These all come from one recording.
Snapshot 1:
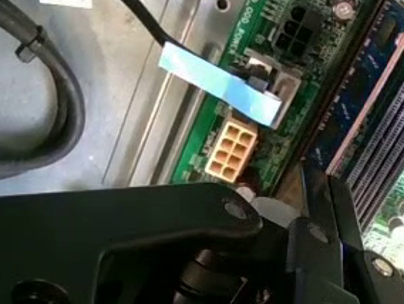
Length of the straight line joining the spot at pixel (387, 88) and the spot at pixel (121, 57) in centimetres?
8.6
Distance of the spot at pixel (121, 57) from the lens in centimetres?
19.3
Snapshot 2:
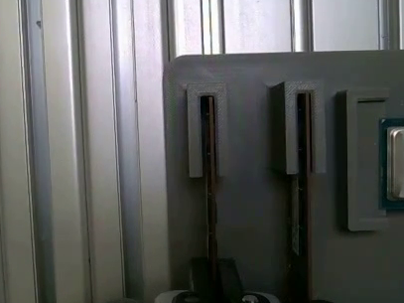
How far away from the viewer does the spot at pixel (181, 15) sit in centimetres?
17.0
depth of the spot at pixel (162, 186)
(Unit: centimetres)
17.1
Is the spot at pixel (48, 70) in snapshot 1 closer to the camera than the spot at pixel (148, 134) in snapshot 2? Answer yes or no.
no
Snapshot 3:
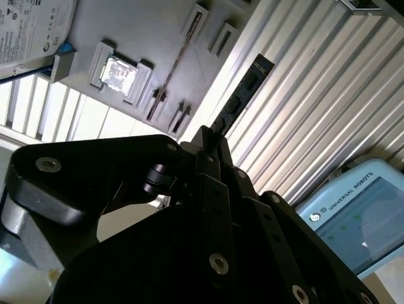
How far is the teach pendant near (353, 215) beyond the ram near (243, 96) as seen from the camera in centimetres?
26.1
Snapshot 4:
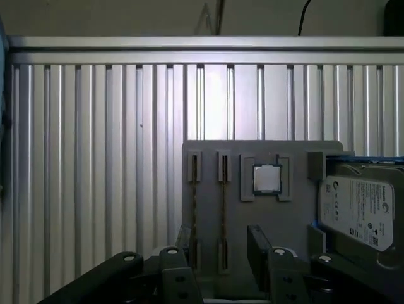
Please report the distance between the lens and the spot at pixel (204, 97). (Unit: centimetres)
32.4
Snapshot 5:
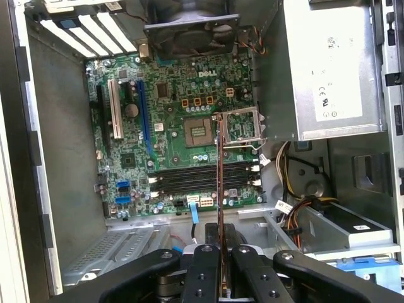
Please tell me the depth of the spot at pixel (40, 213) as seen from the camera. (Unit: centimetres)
22.6
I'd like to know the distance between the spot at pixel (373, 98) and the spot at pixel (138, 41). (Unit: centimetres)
28.2
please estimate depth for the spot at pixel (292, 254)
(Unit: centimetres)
10.8
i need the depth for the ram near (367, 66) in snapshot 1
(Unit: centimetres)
14.8
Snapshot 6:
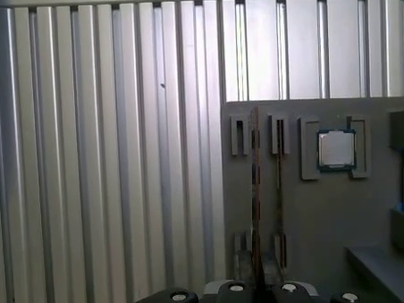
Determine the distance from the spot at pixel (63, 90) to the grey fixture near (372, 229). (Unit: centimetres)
32.6
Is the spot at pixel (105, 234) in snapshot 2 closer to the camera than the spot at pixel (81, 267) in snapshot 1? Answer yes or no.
no
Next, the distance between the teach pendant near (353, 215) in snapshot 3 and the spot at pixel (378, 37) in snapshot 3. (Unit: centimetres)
25.6
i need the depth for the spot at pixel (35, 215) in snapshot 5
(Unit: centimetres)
22.3
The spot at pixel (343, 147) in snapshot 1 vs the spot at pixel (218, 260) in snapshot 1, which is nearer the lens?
spot at pixel (218, 260) in snapshot 1
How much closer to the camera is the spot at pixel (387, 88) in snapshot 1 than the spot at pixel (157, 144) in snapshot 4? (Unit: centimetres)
15.2
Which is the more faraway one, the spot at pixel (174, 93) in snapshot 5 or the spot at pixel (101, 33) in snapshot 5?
spot at pixel (174, 93) in snapshot 5
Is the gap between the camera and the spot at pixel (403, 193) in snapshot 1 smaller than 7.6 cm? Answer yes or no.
no
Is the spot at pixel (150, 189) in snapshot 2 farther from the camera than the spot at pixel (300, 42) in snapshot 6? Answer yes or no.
no
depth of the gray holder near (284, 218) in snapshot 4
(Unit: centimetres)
31.6
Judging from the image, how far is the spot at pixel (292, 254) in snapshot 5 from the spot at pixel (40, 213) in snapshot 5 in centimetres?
22.3
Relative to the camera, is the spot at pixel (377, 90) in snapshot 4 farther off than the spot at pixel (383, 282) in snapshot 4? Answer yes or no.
yes
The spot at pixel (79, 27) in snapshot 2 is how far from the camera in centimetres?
16.8
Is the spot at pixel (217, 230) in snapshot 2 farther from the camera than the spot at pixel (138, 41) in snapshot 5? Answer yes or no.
no
